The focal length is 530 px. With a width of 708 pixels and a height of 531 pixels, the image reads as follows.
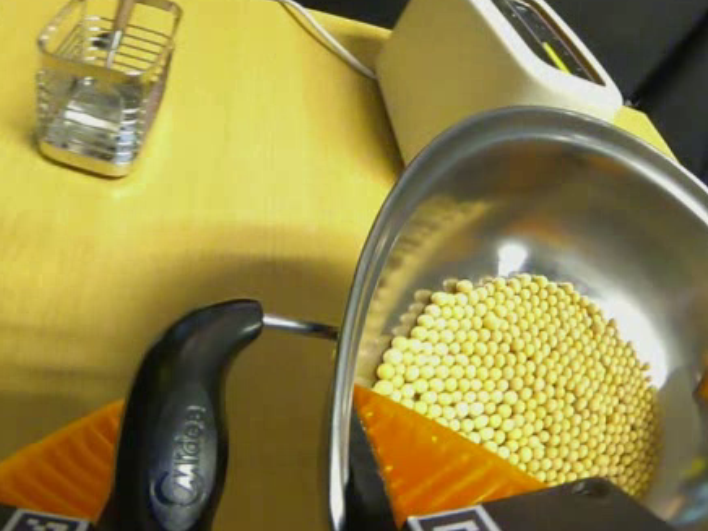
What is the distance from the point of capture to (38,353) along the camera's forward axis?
9.69 inches

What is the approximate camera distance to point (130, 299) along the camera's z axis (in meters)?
0.292

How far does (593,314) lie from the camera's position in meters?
0.267

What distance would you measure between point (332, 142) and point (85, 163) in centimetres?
21.8

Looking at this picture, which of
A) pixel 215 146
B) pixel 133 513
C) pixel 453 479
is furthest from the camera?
pixel 215 146

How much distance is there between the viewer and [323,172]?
423 mm

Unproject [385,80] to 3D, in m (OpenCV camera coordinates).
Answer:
(0.037, -0.211, 0.507)

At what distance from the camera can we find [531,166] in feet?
0.729

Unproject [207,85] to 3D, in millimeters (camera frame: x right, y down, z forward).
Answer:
(-127, -177, 421)

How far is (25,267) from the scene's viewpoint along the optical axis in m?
0.267

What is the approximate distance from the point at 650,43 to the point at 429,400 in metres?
1.009

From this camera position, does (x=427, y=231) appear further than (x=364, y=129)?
No

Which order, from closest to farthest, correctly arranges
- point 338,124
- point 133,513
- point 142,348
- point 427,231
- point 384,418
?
point 133,513
point 384,418
point 427,231
point 142,348
point 338,124

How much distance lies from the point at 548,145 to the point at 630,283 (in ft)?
0.394

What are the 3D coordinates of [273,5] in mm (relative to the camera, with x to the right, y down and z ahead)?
(-88, -347, 548)

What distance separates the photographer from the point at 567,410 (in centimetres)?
22.6

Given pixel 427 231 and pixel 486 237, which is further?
pixel 486 237

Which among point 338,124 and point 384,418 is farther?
point 338,124

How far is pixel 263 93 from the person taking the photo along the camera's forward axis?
448 millimetres

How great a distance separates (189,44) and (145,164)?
185mm

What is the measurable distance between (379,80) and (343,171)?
0.160 m

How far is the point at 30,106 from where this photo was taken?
1.062ft

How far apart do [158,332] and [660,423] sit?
0.971ft
